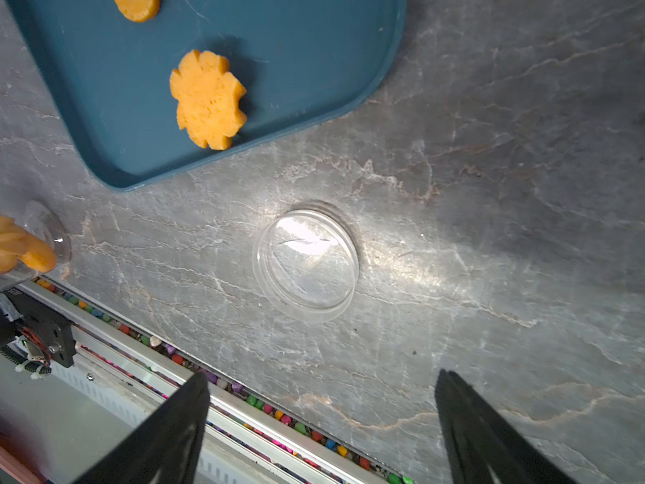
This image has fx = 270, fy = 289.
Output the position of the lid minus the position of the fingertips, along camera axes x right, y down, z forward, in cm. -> (-1.1, -3.9, 7.2)
